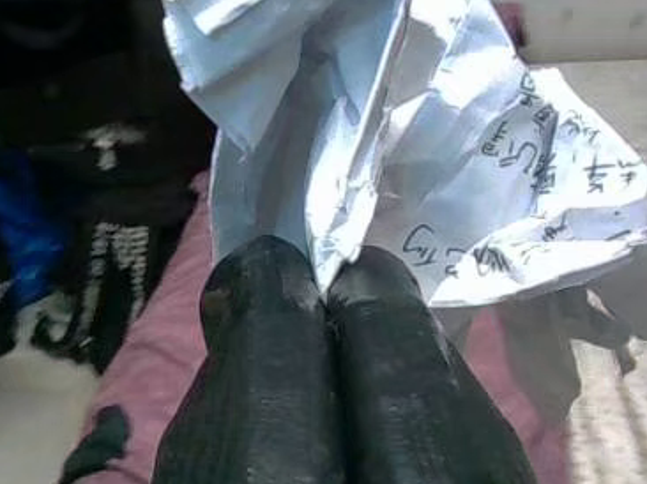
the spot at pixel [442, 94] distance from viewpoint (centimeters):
13.2
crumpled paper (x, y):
[456, 165]
